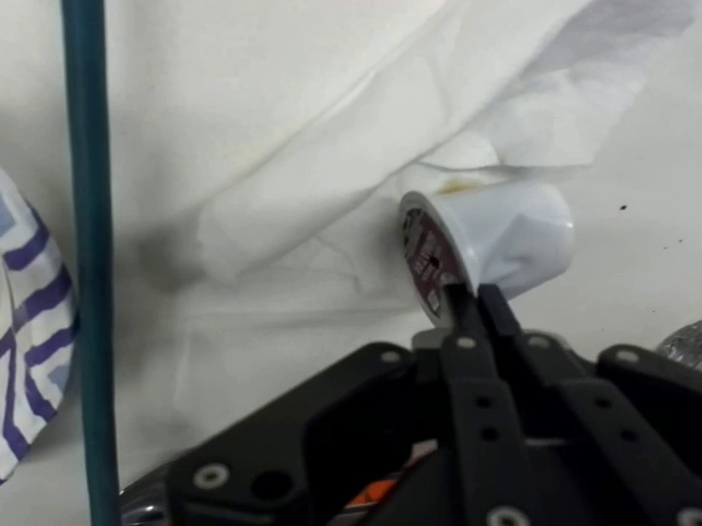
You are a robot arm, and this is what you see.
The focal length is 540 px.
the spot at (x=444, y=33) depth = 15 cm
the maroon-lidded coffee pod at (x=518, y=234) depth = 16 cm
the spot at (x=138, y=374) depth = 21 cm
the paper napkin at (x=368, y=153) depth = 14 cm
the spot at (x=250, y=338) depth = 21 cm
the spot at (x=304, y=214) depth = 15 cm
